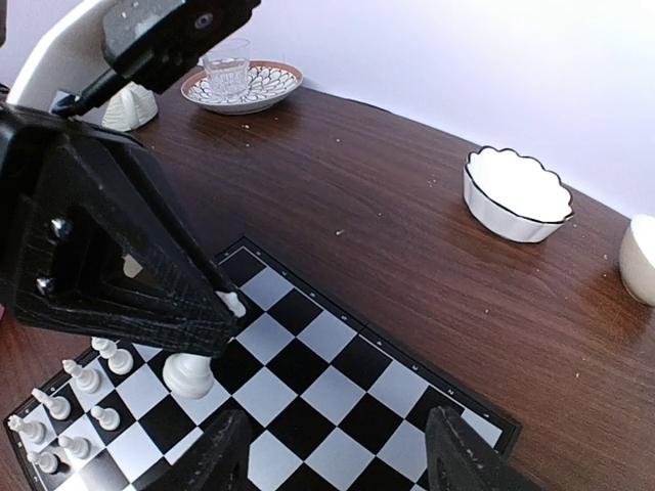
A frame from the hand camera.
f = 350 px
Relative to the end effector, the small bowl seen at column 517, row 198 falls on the right.
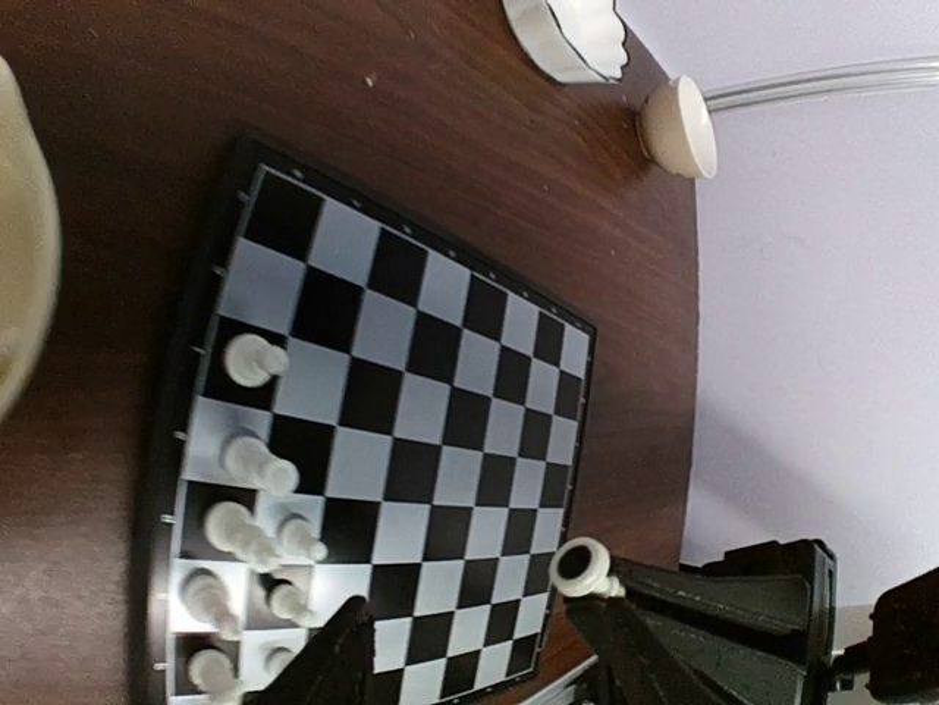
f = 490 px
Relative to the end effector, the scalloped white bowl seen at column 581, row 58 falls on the right.
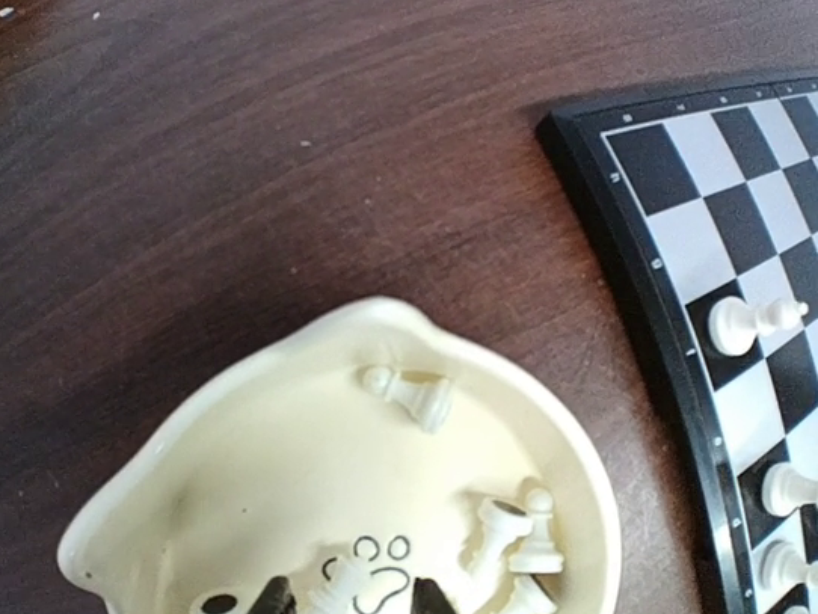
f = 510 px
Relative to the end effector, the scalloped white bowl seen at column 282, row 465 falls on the left.
